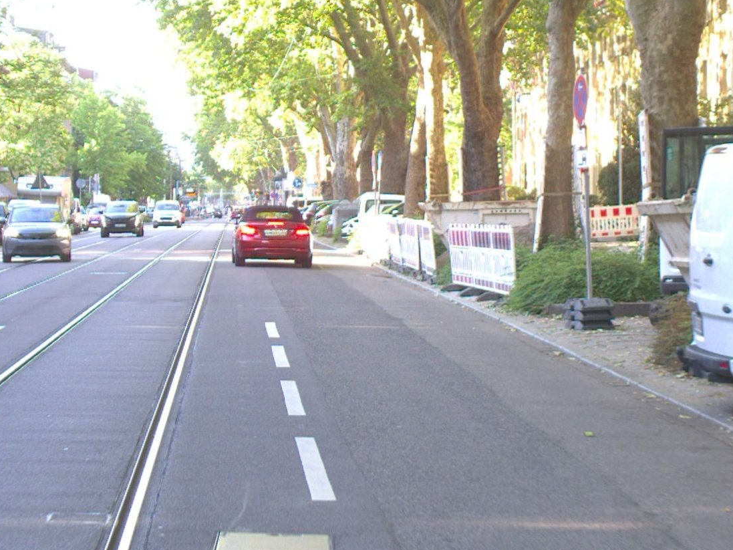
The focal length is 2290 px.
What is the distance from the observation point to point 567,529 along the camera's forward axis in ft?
35.7

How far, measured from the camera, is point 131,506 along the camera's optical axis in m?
11.2

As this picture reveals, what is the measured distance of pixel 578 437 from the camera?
49.6 feet

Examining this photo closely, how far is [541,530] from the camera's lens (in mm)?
10739

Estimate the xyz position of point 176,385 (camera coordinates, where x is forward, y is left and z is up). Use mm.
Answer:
(18197, 1513, -876)

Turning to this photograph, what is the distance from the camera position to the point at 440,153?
7445 cm

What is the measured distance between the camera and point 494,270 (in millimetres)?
36844

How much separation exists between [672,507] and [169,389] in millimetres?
6738

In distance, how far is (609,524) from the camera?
36.8 feet

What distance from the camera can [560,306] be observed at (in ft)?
96.9

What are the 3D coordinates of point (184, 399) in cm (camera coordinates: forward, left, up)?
(1686, 134, -92)

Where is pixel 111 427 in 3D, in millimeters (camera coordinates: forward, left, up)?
(14896, 1661, -986)

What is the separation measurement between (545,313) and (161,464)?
16922 millimetres

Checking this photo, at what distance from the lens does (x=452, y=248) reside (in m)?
42.6
